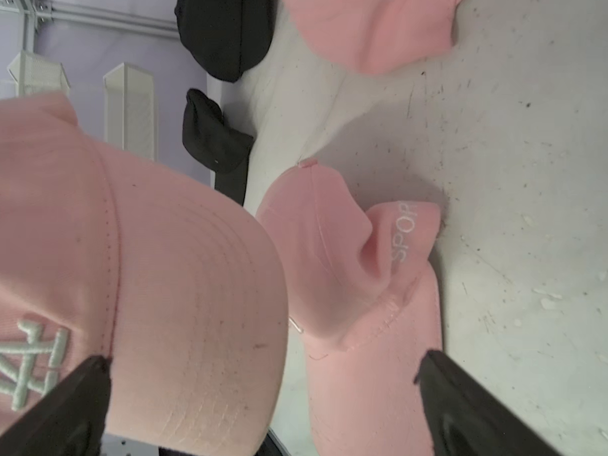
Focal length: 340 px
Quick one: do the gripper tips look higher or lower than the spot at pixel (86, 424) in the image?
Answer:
Higher.
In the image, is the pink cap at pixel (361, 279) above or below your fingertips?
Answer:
Above.
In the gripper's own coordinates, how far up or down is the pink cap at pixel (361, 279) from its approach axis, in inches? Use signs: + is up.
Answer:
-1.7
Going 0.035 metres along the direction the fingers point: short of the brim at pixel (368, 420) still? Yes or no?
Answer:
Yes.
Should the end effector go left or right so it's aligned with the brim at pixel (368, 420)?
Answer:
right
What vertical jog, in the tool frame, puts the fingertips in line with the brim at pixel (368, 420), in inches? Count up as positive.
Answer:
-6.5
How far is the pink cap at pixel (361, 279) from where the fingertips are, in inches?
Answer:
4.4
